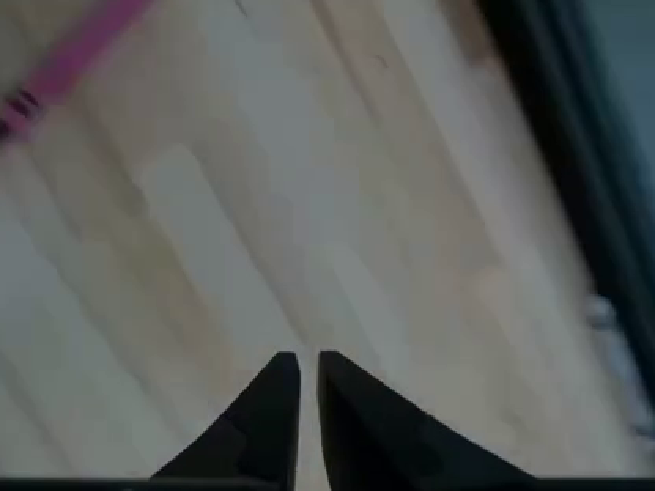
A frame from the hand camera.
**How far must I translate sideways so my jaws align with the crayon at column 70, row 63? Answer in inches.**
left by 2.9 inches

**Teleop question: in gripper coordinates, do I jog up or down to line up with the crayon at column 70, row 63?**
up

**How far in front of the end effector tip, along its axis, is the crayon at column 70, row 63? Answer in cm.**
8.5 centimetres

